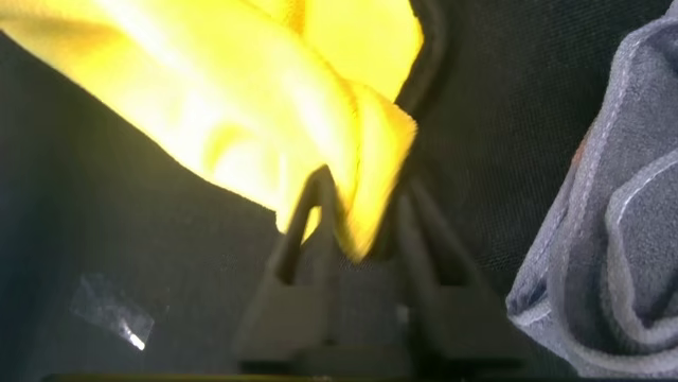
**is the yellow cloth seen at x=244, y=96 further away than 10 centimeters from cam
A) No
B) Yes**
B

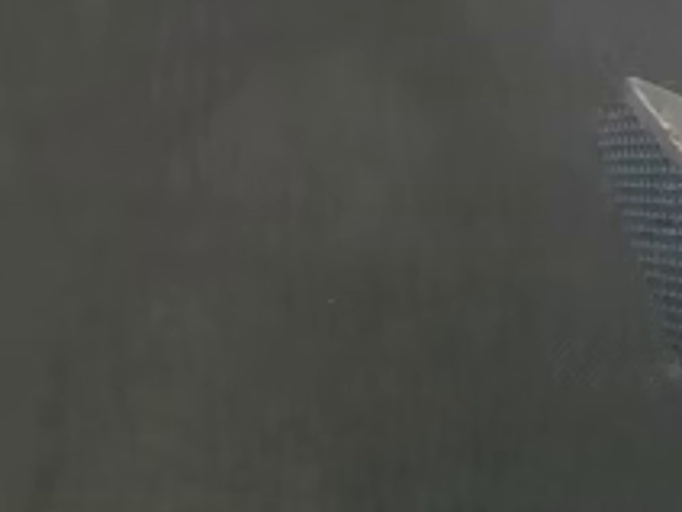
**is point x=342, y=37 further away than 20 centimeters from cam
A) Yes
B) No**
A

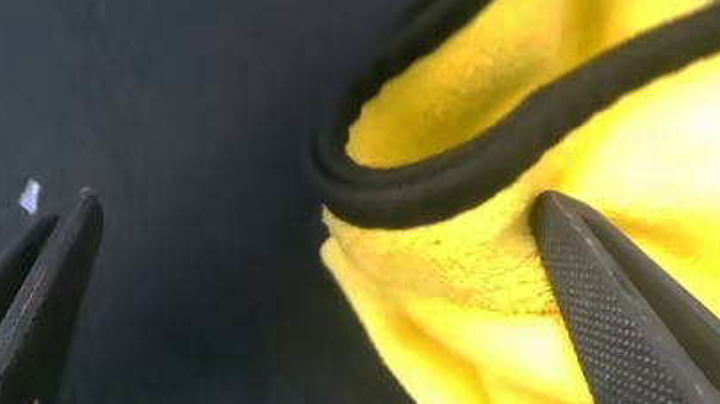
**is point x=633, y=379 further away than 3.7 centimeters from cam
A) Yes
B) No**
A

